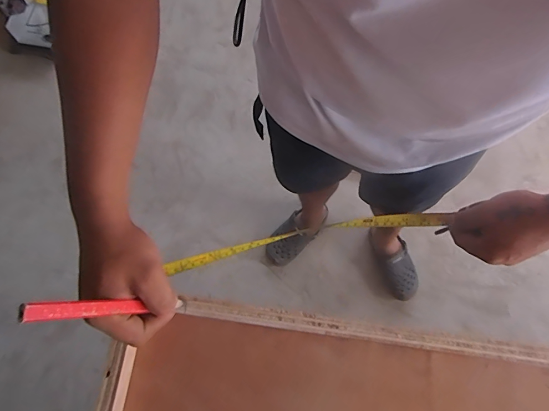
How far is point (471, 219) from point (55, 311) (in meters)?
0.446

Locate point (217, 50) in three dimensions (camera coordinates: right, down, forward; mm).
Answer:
(-251, -680, 1654)

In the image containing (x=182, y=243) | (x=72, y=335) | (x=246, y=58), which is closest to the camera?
(x=72, y=335)

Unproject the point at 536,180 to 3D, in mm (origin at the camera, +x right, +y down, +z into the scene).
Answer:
(971, -91, 1402)

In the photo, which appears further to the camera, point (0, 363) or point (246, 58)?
point (246, 58)

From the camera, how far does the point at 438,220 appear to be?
498 millimetres

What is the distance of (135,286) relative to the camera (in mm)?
328

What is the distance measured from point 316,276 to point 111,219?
0.984 metres

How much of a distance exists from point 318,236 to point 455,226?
2.667 ft

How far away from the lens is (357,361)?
1.385ft

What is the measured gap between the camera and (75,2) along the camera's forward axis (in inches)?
12.51

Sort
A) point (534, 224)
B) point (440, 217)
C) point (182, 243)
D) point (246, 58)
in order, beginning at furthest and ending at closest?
point (246, 58), point (182, 243), point (440, 217), point (534, 224)

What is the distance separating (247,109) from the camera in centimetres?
155.0

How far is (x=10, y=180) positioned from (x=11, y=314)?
48.8 cm

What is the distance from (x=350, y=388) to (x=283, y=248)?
88.3 centimetres

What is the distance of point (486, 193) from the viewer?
1.416 metres

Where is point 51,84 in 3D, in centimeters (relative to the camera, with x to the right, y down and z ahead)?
(-92.4, -50.2, 156.7)

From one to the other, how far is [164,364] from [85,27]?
34.6 cm

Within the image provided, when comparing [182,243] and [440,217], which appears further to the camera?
[182,243]

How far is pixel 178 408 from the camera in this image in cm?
41.3

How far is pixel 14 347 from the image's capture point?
4.139ft

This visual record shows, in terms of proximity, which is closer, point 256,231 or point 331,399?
point 331,399

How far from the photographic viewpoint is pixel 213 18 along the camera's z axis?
1.618 m
